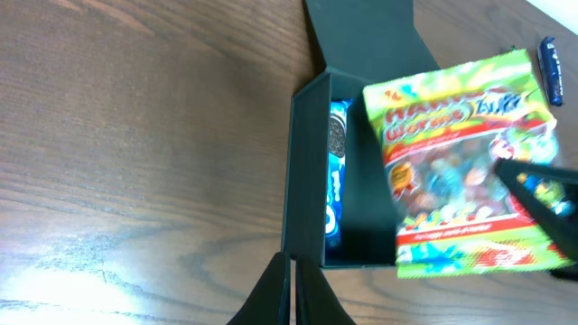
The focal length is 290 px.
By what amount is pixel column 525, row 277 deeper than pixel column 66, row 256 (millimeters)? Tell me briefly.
Roughly 255 millimeters farther from the camera.
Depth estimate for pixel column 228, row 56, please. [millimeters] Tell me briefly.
About 322 millimeters.
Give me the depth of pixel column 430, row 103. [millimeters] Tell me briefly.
258 millimeters.
